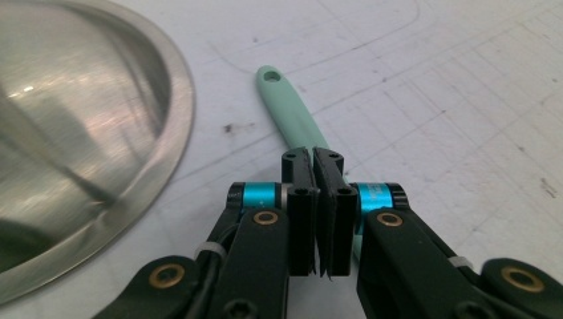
Query: Depth of the point at <533, 108> from the viewer? Reply in plain English.
Result: About 158 mm from the camera.
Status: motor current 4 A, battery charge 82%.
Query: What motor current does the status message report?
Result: 4 A
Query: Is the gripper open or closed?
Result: The gripper is closed, or very nearly so.
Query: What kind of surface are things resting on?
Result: A scuffed, white tabletop with faint lines
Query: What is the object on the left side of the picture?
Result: It is a shiny, round metal bowl or pan.
